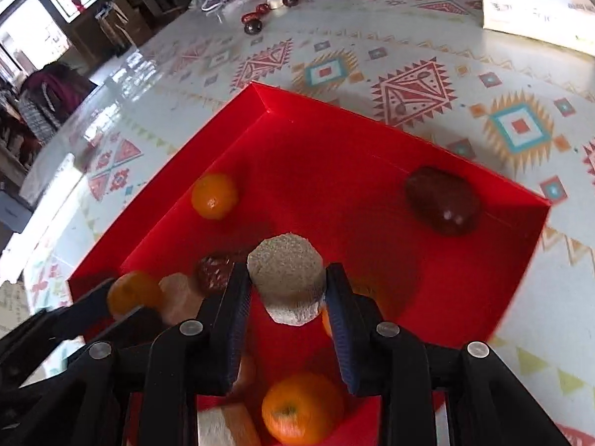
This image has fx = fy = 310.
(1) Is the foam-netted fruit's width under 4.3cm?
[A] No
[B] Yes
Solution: B
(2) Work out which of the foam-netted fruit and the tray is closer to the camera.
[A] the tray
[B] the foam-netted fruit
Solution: B
